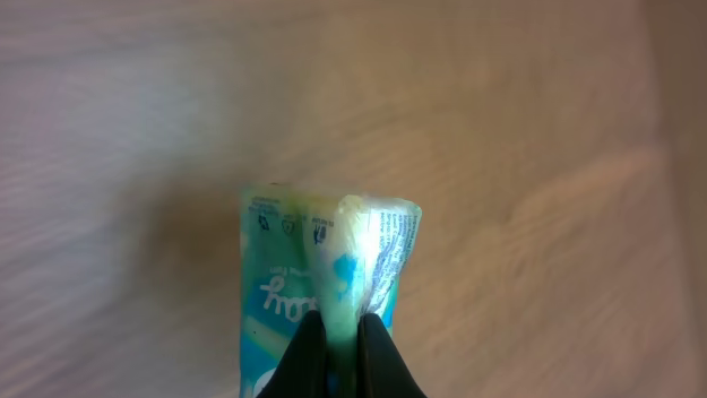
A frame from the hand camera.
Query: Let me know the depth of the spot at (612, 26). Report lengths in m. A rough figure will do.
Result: Roughly 0.36 m
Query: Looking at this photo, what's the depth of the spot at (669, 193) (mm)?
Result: Roughly 420 mm
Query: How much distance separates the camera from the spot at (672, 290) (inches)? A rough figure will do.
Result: Roughly 17 in
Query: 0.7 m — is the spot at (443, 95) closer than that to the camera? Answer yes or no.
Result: Yes
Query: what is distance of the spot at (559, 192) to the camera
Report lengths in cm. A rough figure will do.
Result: Roughly 34 cm
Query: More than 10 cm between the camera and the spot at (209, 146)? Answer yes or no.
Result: Yes
